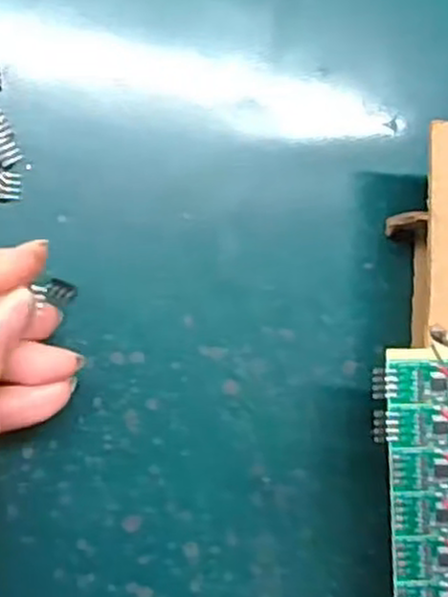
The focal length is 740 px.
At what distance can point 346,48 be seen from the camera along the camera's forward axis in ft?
0.910

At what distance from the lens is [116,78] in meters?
0.257

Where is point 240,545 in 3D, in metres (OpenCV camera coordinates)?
(0.005, 0.086, 0.262)

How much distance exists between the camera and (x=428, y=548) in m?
0.239

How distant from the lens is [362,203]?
27.7cm

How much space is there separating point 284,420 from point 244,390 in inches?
0.71

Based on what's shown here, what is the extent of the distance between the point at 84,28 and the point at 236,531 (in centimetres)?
18.5

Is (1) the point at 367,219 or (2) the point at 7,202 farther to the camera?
(1) the point at 367,219

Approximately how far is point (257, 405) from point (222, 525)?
0.043 meters

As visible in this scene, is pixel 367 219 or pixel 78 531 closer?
pixel 78 531

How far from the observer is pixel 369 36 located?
28.0 centimetres

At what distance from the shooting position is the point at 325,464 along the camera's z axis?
27.0cm

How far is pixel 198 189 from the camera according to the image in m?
0.263

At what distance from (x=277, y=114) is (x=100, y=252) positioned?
8.2 centimetres

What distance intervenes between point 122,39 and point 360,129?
0.305ft

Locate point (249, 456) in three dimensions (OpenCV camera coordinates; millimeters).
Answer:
(8, 55, 264)

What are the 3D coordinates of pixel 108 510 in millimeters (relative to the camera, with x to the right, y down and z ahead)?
(-40, 72, 253)

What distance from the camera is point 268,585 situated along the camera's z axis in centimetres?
26.4

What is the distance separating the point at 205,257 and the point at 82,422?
0.071m

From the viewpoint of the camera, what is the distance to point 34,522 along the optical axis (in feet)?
0.810
